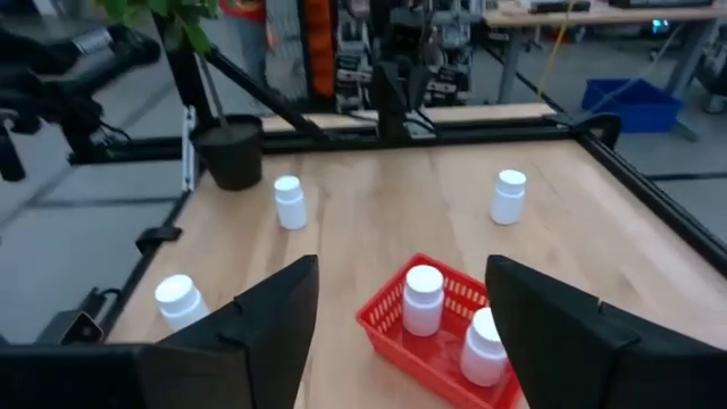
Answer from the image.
TCP delta to the white cap @ (425, 278)	right 1.9 in, down 5.3 in, forward 8.4 in
